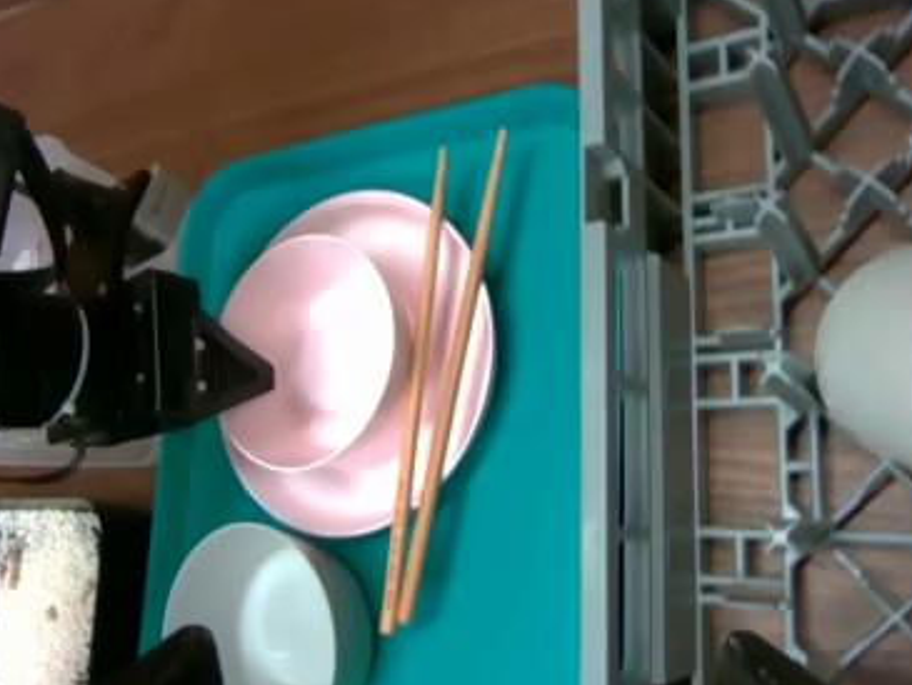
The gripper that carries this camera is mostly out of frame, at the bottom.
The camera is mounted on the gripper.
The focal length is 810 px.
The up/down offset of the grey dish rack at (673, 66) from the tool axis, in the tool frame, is 4.7 centimetres up.
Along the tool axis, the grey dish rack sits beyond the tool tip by 32.5 centimetres.
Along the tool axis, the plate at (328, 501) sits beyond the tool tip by 29.5 centimetres.
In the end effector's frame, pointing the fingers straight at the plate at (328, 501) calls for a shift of 7.4 centimetres to the left and 17.0 centimetres down.
